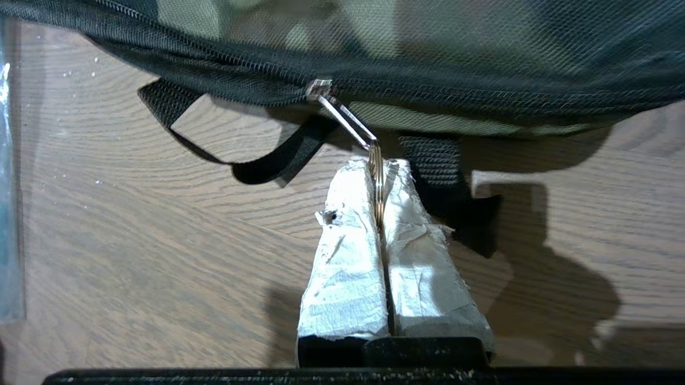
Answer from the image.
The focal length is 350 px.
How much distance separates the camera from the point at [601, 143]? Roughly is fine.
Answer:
Around 24 centimeters.
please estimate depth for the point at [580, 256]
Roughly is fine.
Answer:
Around 25 centimeters.
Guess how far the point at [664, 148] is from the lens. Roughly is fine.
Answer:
Around 23 centimeters.
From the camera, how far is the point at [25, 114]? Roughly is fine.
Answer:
Around 40 centimeters.
